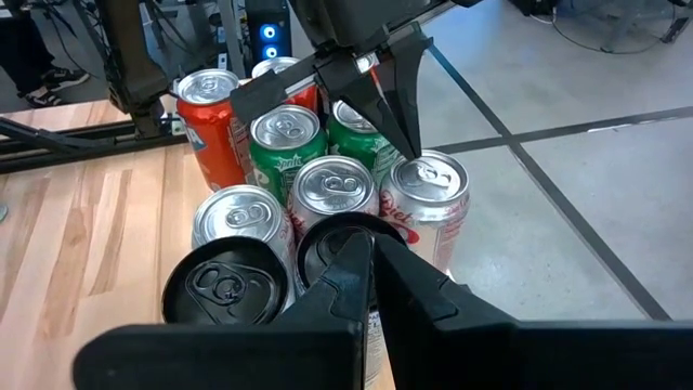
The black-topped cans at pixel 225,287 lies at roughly 15 centimetres from the camera.
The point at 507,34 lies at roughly 291 centimetres from the camera.
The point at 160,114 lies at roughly 64 centimetres from the camera.
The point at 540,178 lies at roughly 180 centimetres from the camera.
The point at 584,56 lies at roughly 266 centimetres from the camera.
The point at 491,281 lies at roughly 142 centimetres from the camera.
